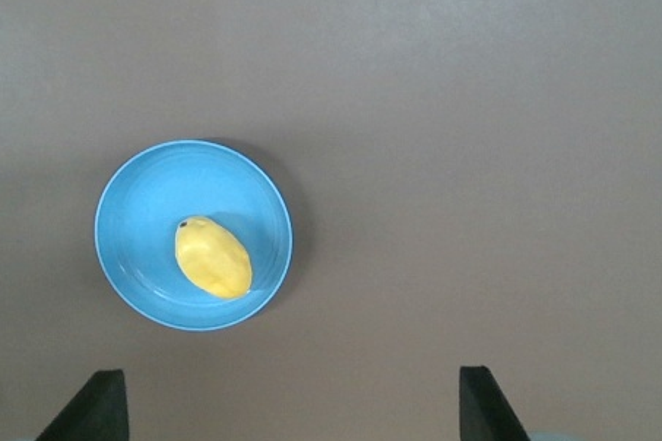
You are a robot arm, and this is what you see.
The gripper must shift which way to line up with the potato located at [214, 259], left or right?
Left
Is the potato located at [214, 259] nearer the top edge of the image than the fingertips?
Yes
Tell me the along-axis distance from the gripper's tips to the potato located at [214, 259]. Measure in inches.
Roughly 14.3 inches
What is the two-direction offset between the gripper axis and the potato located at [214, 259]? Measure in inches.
3.8 inches to the left / 2.5 inches down
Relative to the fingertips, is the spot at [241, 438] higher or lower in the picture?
Lower
